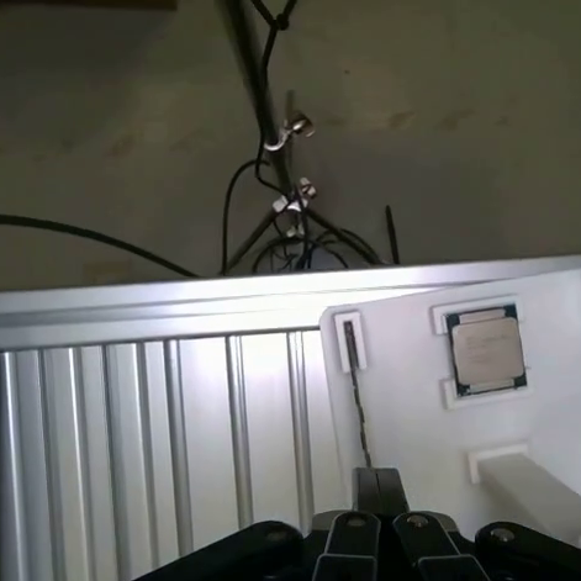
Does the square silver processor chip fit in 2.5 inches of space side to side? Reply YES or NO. YES.
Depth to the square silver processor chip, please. 11.7 inches.
